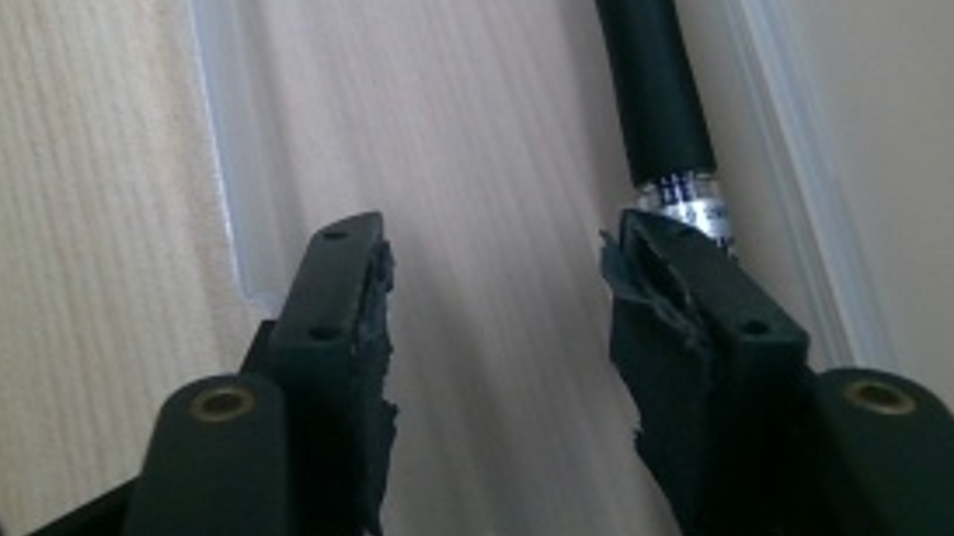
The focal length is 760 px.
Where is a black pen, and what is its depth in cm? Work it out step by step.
Location: (663, 116)
Opposite edges: (610, 60), (681, 42)
Size in pixels = sqrt((681 - 610)^2 + (60 - 42)^2) = 73 px
True size: about 1.1 cm
Distance = focal length * true size / size in pixels = 760 * 1.1 / 73 = 11.5 cm
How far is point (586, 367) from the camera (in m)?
0.111
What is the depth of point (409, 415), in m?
0.110
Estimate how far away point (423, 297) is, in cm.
11.3
